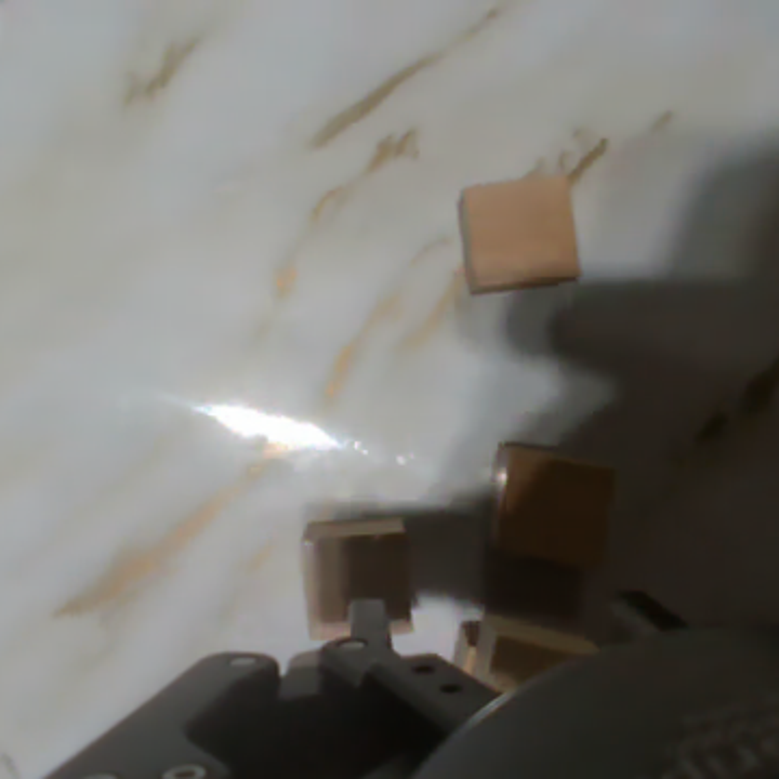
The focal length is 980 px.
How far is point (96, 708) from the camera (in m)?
0.32
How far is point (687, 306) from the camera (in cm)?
30.7
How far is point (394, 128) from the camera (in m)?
0.31
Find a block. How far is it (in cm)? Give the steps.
Position in the image: (516, 213)
Edges: (464, 239), (573, 227)
Apparent size = √((573 − 464)² + (239 − 227)²) = 110 px
Actual size ≈ 3.1 cm
Depth = focal length × actual size / apparent size = 980 × 3.1 / 110 = 27.6 cm
